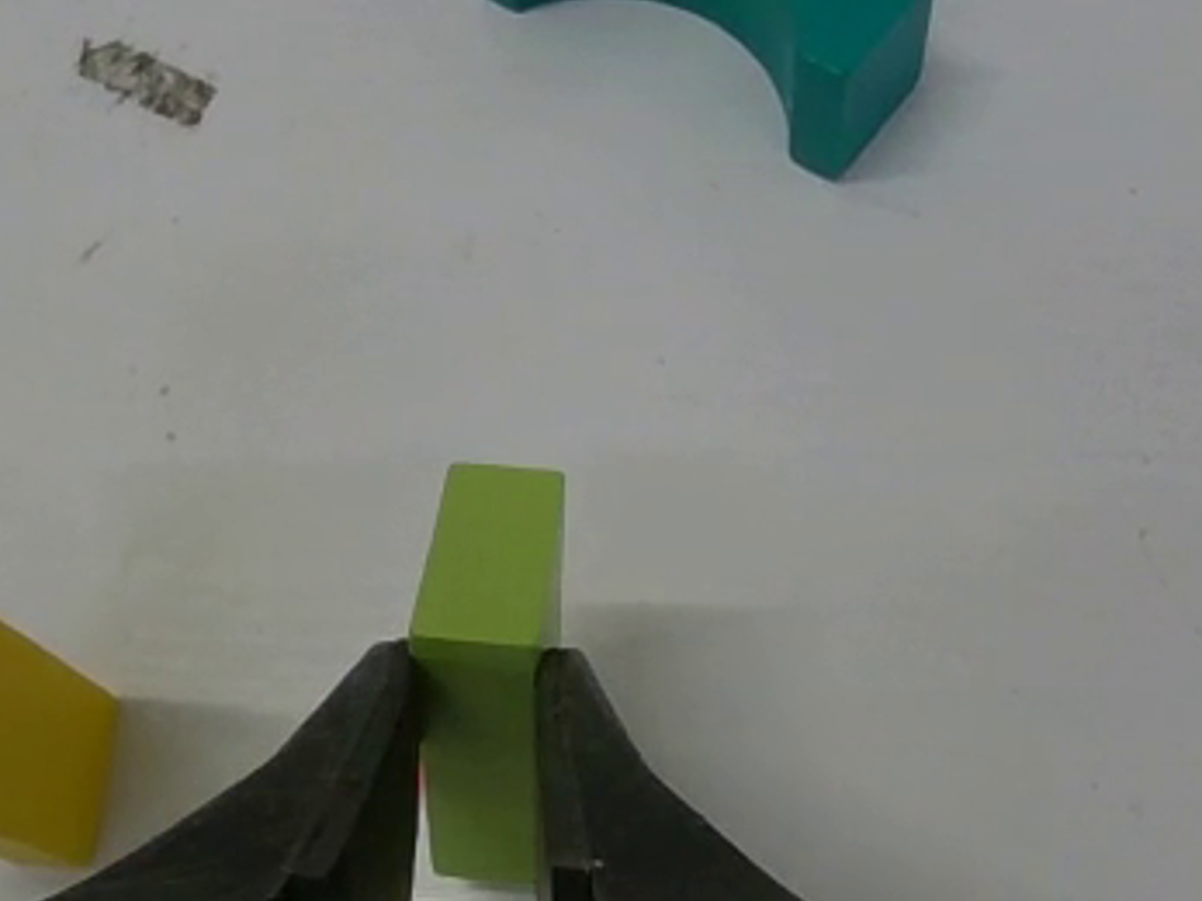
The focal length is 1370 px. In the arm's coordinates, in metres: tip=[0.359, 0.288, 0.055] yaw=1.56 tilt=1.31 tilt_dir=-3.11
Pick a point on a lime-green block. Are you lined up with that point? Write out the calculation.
Lime-green block: at (486, 608)
Spot straight below the gripper: (475, 684)
Error right in the picture ≈ 0.004 m
Error up in the picture ≈ 0.004 m
Picture right, in the arm's axes = (cos(yaw), sin(yaw)) = (cos(1.56), sin(1.56)) = (0.011, 1.000)
Picture up, in the arm's axes = (-sin(yaw), cos(yaw)) = (-1.000, 0.011)
Move = error right * picture right + error up * picture up = 0.004 * (0.011, 1.000) + 0.004 * (-1.000, 0.011) = (-0.004, 0.004) m
Goal = tip + move = (0.359, 0.288) + (-0.004, 0.004) = (0.355, 0.292) m
Distance to move = sqrt((-0.004)^2 + 0.004^2) = 0.006 m
Lined up (within 0.02 m)? 0.006 < 0.02, so yes
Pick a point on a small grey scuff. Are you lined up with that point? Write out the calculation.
Small grey scuff: at (164, 88)
Spot straight below the gripper: (475, 684)
Error right in the picture ≈ -0.067 m
Error up in the picture ≈ 0.125 m
Picture right, in the arm's axes = (cos(yaw), sin(yaw)) = (cos(1.56), sin(1.56)) = (0.011, 1.000)
Picture up, in the arm's axes = (-sin(yaw), cos(yaw)) = (-1.000, 0.011)
Move = error right * picture right + error up * picture up = -0.067 * (0.011, 1.000) + 0.125 * (-1.000, 0.011) = (-0.126, -0.066) m
Goal = tip + move = (0.359, 0.288) + (-0.126, -0.066) = (0.233, 0.222) m
Distance to move = sqrt((-0.126)^2 + (-0.066)^2) = 0.142 m
Lined up (within 0.02 m)? 0.142 >= 0.02, so no
